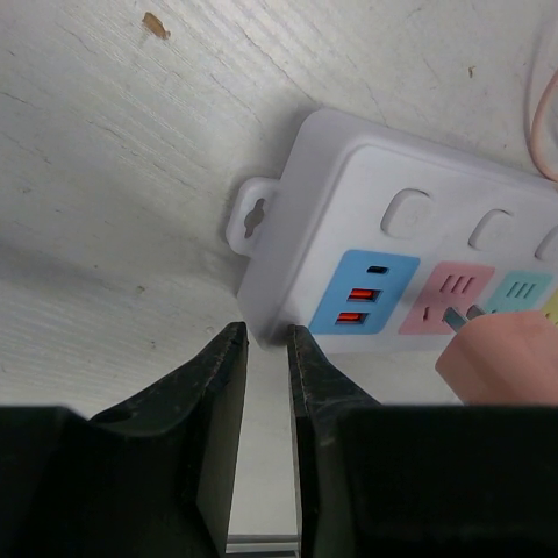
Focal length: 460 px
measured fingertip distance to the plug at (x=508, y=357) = 7.3cm
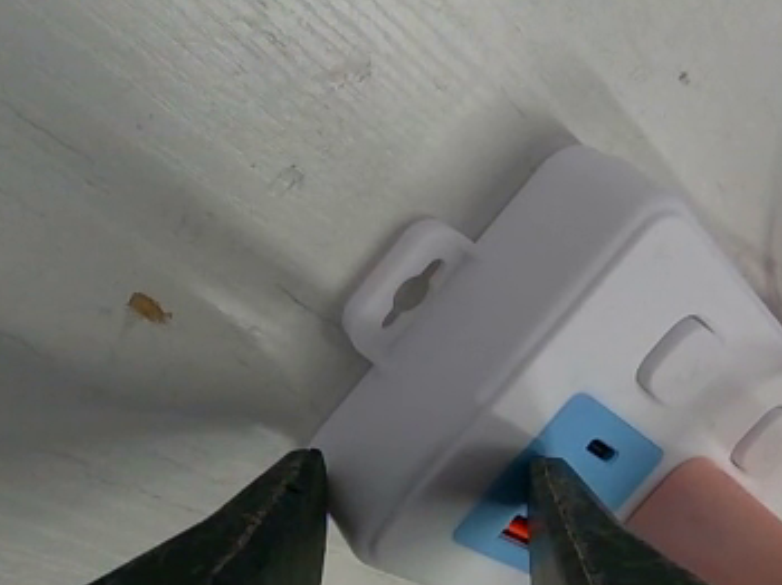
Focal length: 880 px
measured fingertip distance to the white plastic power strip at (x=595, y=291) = 4.3cm
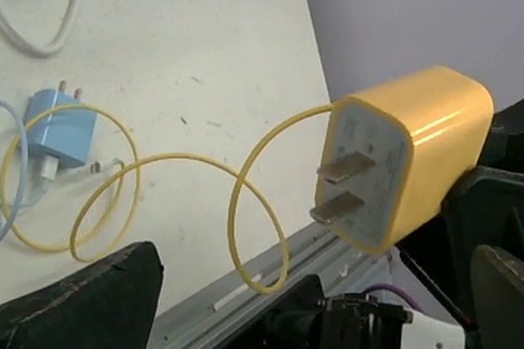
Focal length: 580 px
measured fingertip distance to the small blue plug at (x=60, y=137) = 31.0cm
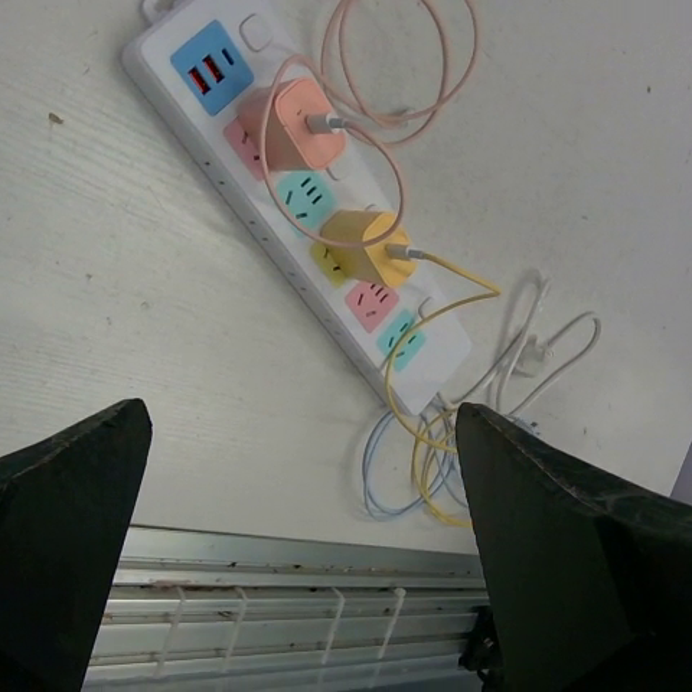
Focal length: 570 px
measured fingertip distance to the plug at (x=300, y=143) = 17.5cm
